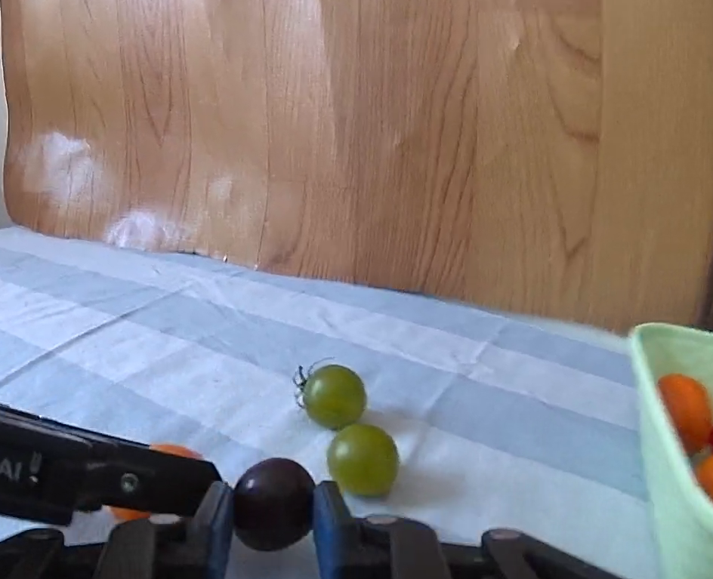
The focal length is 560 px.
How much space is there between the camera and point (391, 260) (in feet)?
1.469

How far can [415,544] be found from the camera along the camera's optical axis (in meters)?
0.085

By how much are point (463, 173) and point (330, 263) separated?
5.29 inches

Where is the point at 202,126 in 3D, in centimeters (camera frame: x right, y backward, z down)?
(-13.7, -49.2, -15.4)

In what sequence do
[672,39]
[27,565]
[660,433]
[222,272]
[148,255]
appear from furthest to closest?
[148,255]
[222,272]
[672,39]
[660,433]
[27,565]

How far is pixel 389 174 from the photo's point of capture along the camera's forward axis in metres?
0.427

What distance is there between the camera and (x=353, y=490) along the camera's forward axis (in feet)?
0.652

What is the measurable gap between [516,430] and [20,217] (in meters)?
0.634

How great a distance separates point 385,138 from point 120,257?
0.878ft

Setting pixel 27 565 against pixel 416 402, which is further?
pixel 416 402

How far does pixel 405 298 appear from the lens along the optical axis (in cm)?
43.6

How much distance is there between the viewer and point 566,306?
40.0cm

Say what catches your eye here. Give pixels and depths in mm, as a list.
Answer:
- dark tomato (274, 503): 124 mm
- green bin (692, 543): 137 mm

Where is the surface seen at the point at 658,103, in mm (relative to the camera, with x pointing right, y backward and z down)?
(205, -324, -129)

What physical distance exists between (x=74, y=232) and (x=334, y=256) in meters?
0.305

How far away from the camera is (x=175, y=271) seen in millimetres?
461

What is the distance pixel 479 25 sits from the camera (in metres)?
0.364

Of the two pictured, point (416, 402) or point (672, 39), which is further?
point (672, 39)
